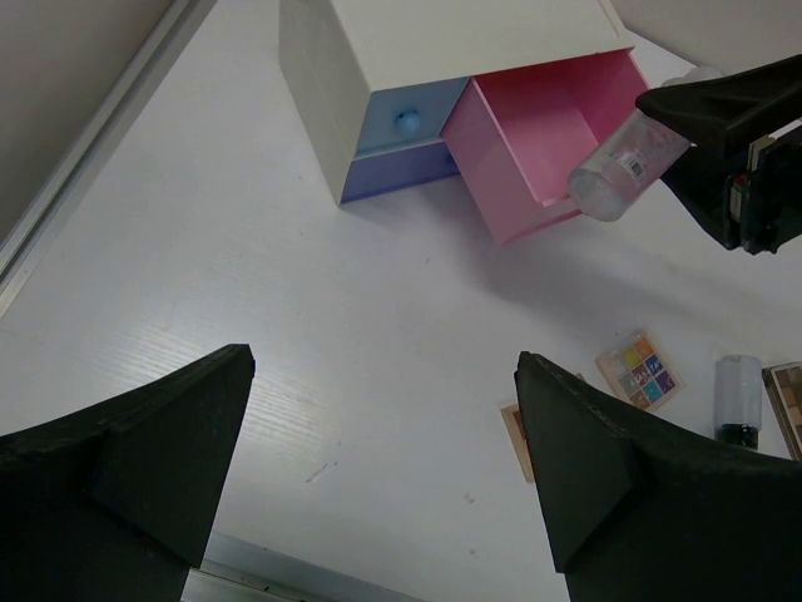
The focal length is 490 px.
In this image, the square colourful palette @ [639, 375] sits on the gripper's right.
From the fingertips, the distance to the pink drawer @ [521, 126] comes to 34 centimetres.
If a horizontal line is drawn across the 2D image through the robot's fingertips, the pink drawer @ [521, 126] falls above it.
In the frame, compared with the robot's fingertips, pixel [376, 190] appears higher.
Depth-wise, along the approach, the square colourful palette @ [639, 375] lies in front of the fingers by 17 centimetres.
